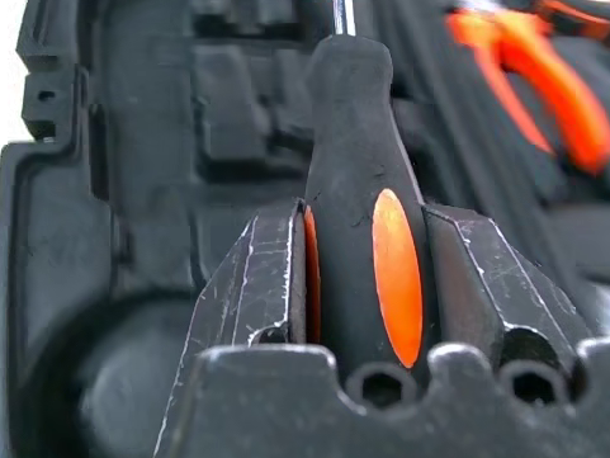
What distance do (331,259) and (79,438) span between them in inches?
3.00

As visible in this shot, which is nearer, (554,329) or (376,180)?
(554,329)

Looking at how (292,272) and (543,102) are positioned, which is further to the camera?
(543,102)

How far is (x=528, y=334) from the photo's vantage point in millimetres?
60

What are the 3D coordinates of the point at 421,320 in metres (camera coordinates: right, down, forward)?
(0.019, 0.015, 0.081)

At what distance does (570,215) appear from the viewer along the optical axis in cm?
16.7

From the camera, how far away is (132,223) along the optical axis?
5.73 inches

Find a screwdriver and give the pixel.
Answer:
[351, 168]

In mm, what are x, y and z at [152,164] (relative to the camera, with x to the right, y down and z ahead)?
(-48, -21, 160)

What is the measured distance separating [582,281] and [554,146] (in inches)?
2.30

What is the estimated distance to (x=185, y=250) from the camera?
14.3 centimetres

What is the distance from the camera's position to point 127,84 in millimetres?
177

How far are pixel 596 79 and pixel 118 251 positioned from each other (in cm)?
20.0

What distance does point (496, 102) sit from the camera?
0.600 feet

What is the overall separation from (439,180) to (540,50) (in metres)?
0.09

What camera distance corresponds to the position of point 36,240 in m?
0.13

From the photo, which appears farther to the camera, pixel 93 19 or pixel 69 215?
pixel 93 19

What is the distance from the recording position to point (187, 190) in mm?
154
